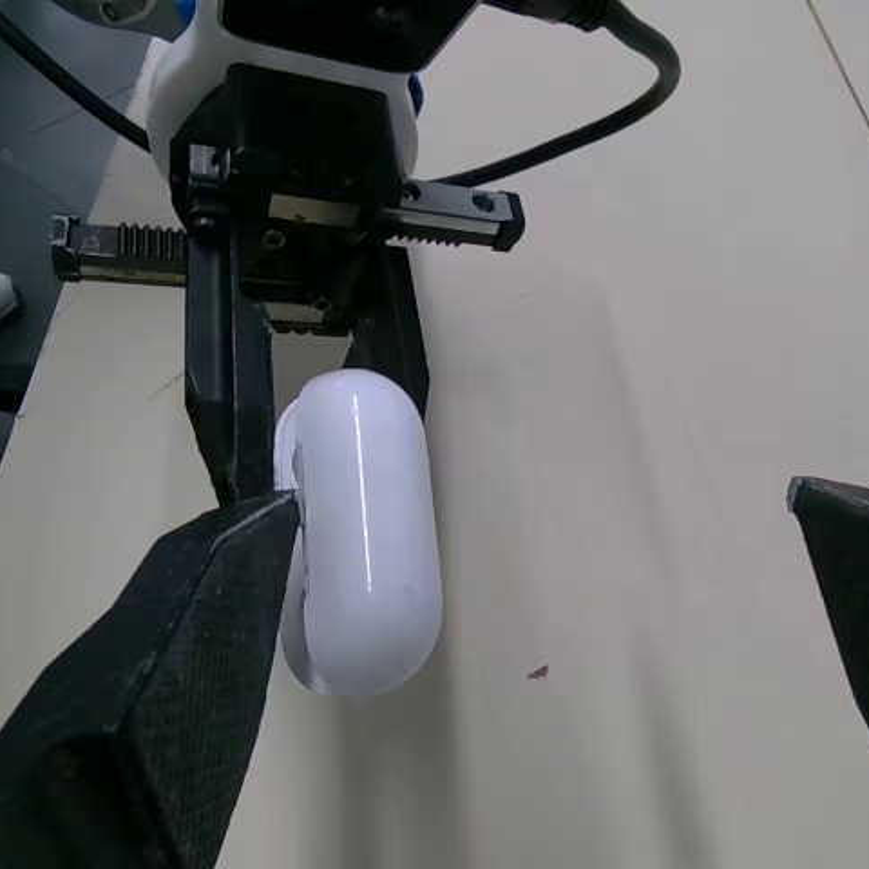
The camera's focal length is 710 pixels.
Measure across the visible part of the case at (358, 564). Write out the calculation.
Physical size ≈ 5.6 cm
Edges: (352, 369), (363, 693)
Apparent size = √((363 − 352)² + (693 − 369)²) = 324 px
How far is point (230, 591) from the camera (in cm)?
7.6
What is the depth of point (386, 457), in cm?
11.5
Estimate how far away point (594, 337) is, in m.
0.286
